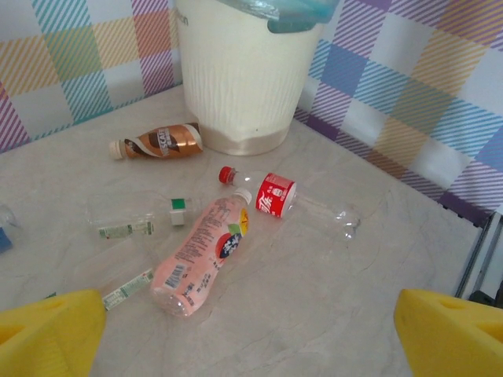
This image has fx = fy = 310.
Would the small green-capped bottle at (134, 225) have to move leftward in the picture to reach its centre? No.
Using clock directions with 12 straight ahead, is the small green-capped bottle at (134, 225) nearer 3 o'clock or 9 o'clock for someone behind the camera facing the same way? 9 o'clock.
